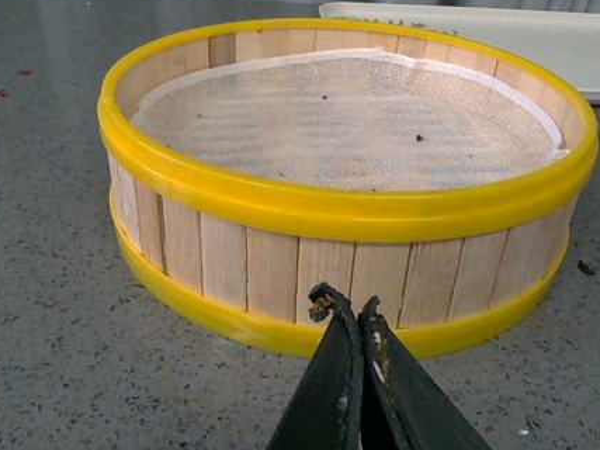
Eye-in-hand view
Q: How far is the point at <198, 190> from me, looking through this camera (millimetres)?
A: That's 179 millimetres.
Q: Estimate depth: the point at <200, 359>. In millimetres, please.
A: It's 200 millimetres away.
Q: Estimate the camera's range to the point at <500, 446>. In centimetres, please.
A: It's 17.5 centimetres away.
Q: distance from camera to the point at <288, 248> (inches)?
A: It's about 7.0 inches away.
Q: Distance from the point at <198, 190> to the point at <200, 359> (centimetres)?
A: Around 6.2 centimetres.
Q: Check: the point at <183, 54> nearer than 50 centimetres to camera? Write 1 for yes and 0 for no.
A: 1
